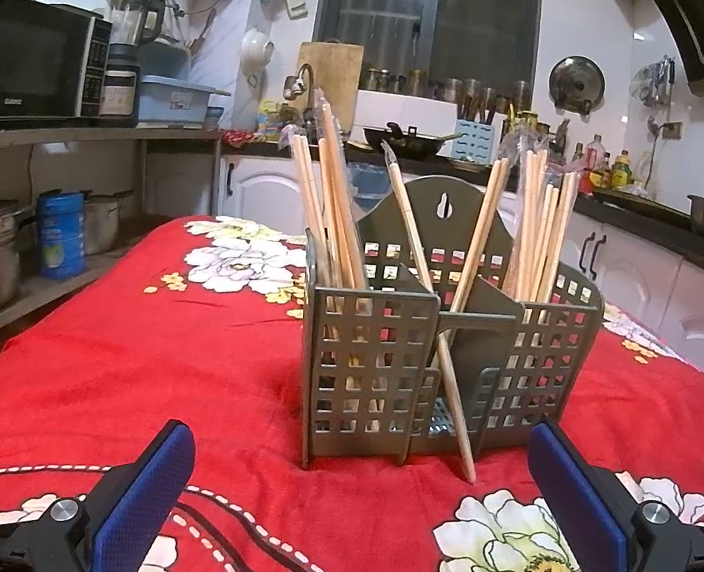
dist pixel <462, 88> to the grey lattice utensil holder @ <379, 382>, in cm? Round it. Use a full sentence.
distance from pixel <462, 88> to the grey lattice utensil holder @ <379, 382> is roughly 196 centimeters
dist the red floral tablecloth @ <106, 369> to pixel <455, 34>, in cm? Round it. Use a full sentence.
distance from the red floral tablecloth @ <106, 369> to pixel <455, 34> is roughly 217 centimeters
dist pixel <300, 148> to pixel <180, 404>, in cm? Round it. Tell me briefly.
distance from pixel <300, 148> to pixel <180, 404> is roughly 18 centimeters
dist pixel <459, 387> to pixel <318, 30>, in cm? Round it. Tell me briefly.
distance from pixel <459, 387> to pixel <318, 30> is roughly 212 centimeters
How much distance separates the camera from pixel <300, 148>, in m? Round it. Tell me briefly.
Looking through the camera, pixel <300, 148> is about 0.24 meters away.
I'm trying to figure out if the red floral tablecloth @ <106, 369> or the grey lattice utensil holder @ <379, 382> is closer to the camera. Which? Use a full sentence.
Between the grey lattice utensil holder @ <379, 382> and the red floral tablecloth @ <106, 369>, the nearer to the camera turns out to be the grey lattice utensil holder.
